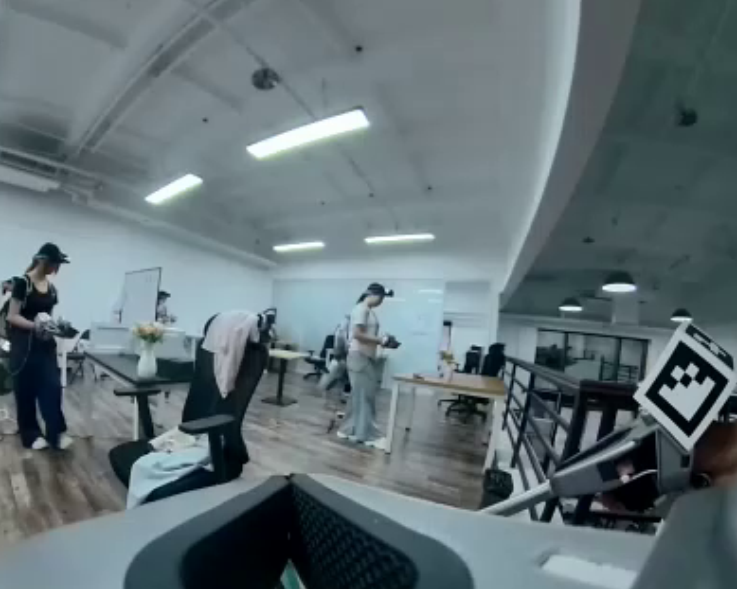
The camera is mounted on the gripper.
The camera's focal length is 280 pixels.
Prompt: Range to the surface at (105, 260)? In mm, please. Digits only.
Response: 3371

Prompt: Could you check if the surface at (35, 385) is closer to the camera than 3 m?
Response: Yep.

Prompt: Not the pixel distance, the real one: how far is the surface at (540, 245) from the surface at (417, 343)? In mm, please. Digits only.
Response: 3200

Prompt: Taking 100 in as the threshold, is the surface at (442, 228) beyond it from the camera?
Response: Yep.

